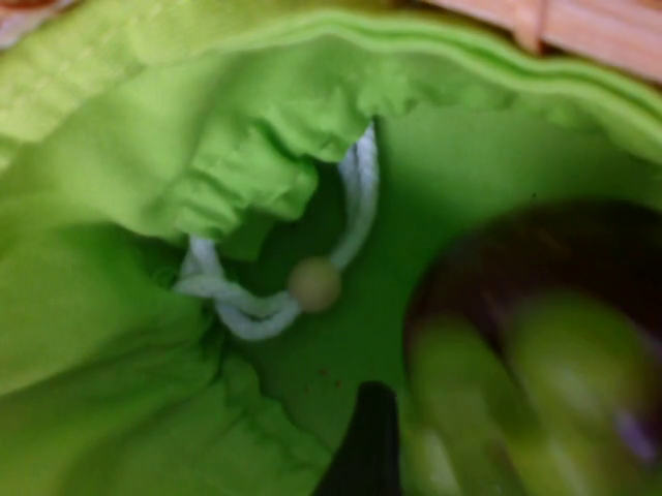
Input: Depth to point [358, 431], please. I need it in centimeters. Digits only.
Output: 9.6
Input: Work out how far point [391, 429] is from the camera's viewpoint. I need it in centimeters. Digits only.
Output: 9.7
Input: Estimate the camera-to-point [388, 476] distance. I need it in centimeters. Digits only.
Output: 8.5
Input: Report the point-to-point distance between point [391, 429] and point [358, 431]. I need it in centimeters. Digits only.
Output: 0.5
